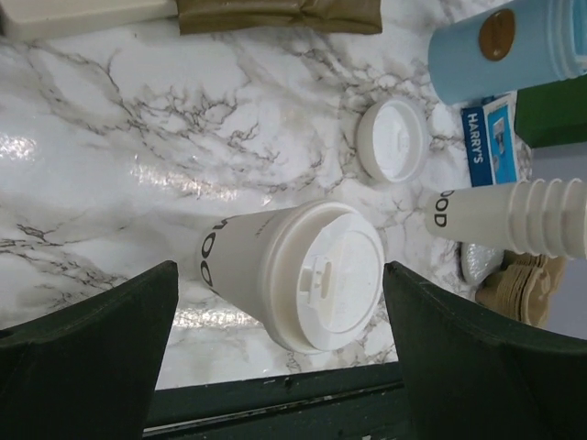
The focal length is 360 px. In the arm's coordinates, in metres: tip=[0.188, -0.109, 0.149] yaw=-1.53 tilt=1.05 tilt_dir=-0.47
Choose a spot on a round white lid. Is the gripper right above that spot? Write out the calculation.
Round white lid: pixel (341, 274)
Going straight down, the gripper lands at: (159, 247)
Gap right in the image ~ 0.056 m
Gap up in the image ~ -0.010 m
Image right, in the arm's axes = (cos(yaw), sin(yaw)) = (cos(-1.53), sin(-1.53)) = (0.041, -0.999)
Image up, in the arm's axes = (-sin(yaw), cos(yaw)) = (0.999, 0.041)
Move = gap right * image right + gap up * image up = 0.056 * (0.041, -0.999) + (-0.010) * (0.999, 0.041) = (-0.008, -0.056) m
New position = tip + move = (0.188, -0.109) + (-0.008, -0.056) = (0.180, -0.165) m
Length of the move = sqrt((-0.008)**2 + (-0.056)**2) = 0.057 m
Lined up (within 0.02 m)? 0.057 >= 0.02, so no
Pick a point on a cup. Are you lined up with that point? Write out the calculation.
Cup: pixel (300, 268)
Going straight down, the gripper lands at: (159, 247)
Gap right in the image ~ 0.024 m
Gap up in the image ~ -0.003 m
Image right, in the arm's axes = (cos(yaw), sin(yaw)) = (cos(-1.53), sin(-1.53)) = (0.041, -0.999)
Image up, in the arm's axes = (-sin(yaw), cos(yaw)) = (0.999, 0.041)
Move = gap right * image right + gap up * image up = 0.024 * (0.041, -0.999) + (-0.003) * (0.999, 0.041) = (-0.002, -0.024) m
New position = tip + move = (0.188, -0.109) + (-0.002, -0.024) = (0.186, -0.133) m
Length of the move = sqrt((-0.002)**2 + (-0.024)**2) = 0.024 m
Lined up (within 0.02 m)? 0.024 >= 0.02, so no
